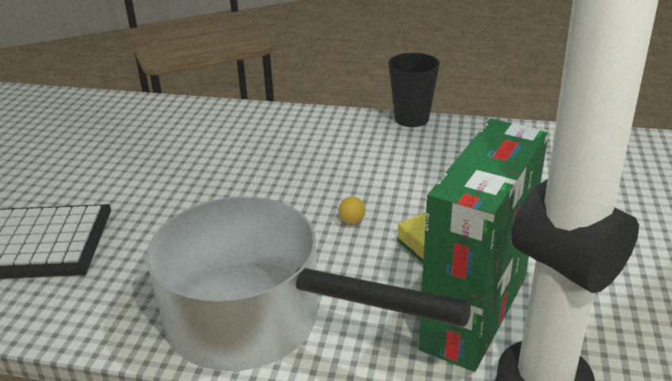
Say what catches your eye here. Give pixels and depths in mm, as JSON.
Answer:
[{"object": "ball", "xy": [352, 209], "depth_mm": 871}, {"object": "box", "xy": [479, 237], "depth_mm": 600}]

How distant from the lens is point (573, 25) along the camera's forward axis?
454 mm

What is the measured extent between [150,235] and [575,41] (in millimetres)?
599

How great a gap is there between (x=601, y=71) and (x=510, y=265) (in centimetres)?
29.2

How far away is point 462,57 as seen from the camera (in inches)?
133.49

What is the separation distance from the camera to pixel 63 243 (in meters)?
0.848

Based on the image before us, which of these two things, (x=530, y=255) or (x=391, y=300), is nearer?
(x=530, y=255)

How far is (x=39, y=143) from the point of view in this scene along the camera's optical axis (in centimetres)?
108.9

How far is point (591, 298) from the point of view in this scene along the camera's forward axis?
22.42 inches

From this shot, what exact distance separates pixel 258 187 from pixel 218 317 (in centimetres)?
33.9

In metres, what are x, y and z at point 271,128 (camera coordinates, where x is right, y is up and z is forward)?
(-0.102, 0.098, 1.110)

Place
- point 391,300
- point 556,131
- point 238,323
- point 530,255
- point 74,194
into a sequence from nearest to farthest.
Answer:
point 556,131
point 530,255
point 391,300
point 238,323
point 74,194

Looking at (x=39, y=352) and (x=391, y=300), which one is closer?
(x=391, y=300)

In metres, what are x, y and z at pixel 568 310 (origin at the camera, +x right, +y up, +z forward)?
(0.187, -0.097, 0.566)

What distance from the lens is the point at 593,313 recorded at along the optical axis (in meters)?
0.749

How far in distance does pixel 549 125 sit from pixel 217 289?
0.593m

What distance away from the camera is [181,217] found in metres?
0.759

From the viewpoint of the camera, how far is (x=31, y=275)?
818mm
